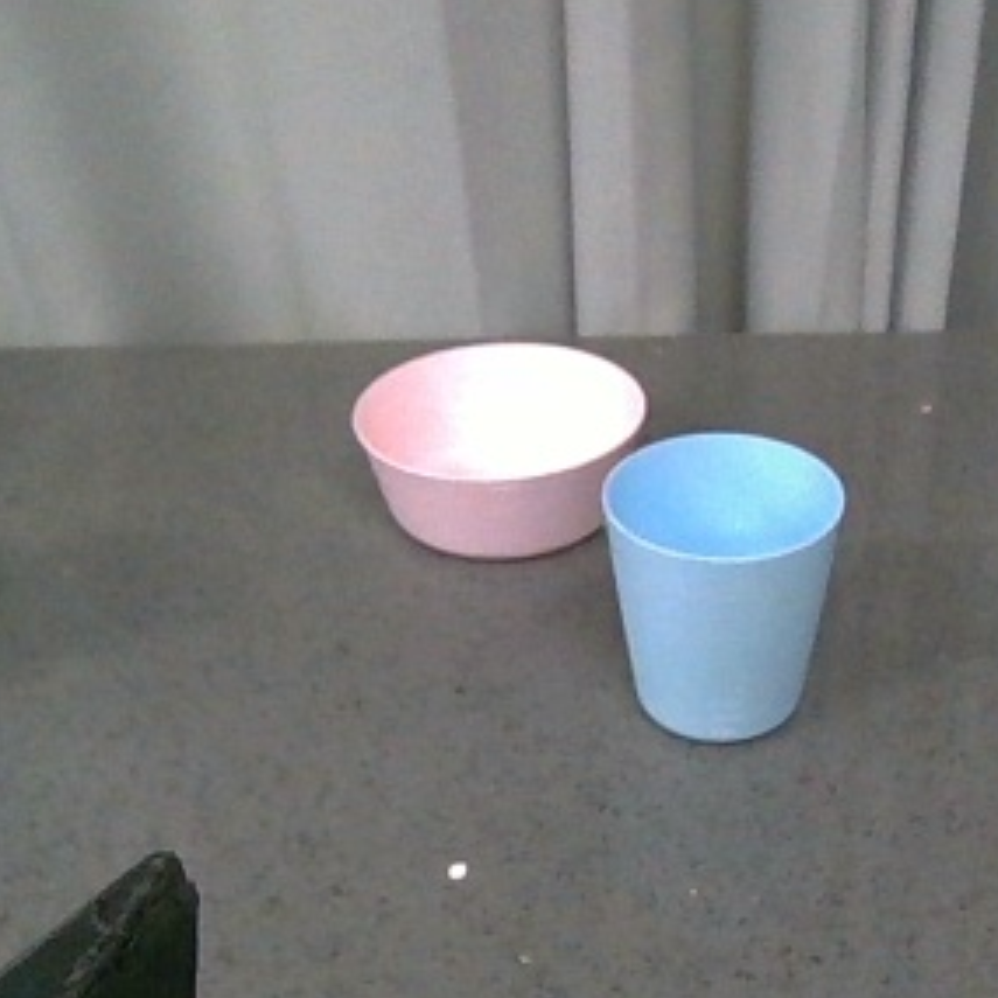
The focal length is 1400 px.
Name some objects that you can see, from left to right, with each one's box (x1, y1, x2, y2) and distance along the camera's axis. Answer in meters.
pink bowl: [354, 343, 644, 560], 0.629 m
blue cup: [602, 434, 844, 742], 0.482 m

